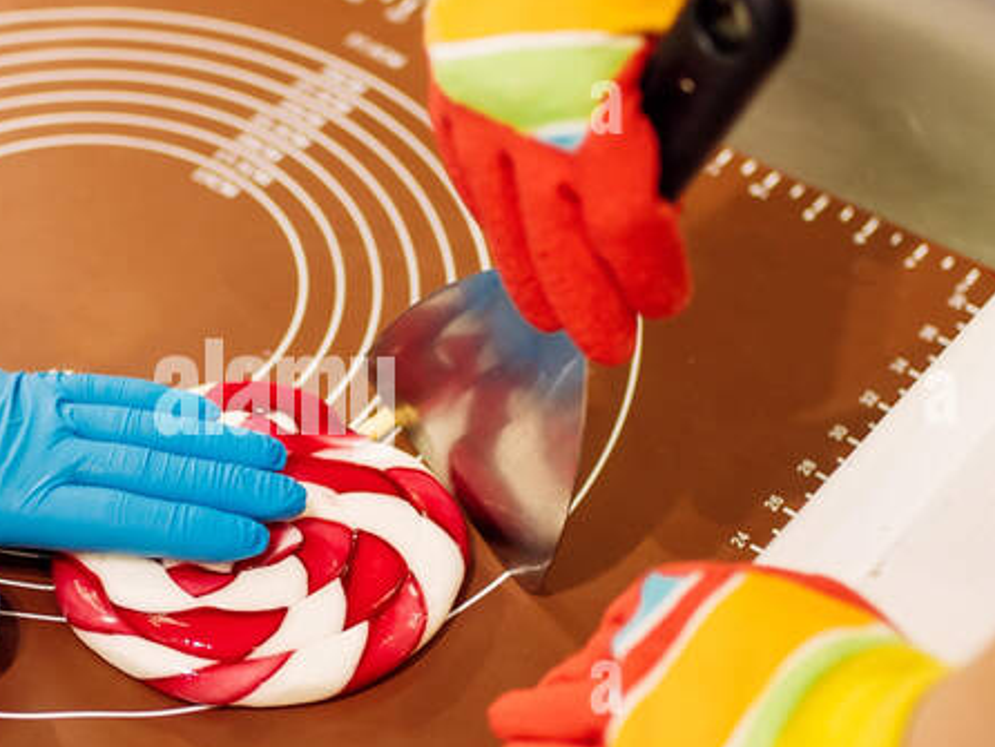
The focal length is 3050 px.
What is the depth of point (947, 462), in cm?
79.7
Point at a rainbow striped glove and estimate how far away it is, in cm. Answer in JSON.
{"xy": [576, 16], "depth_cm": 78.4}
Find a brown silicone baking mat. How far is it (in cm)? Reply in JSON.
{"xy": [101, 230], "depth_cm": 99.9}
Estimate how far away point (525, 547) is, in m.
0.895
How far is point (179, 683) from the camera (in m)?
0.868
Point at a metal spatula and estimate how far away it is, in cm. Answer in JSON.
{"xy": [532, 373], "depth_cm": 88.2}
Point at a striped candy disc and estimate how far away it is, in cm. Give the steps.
Location: (291, 587)
Endpoints: (101, 654), (456, 505)
Apparent size = √((456 − 101)² + (654 − 505)²) = 385 px
Physical size ≈ 11.1 cm
Depth = focal length × physical size / apparent size = 3050 × 11.1 / 385 = 87.9 cm
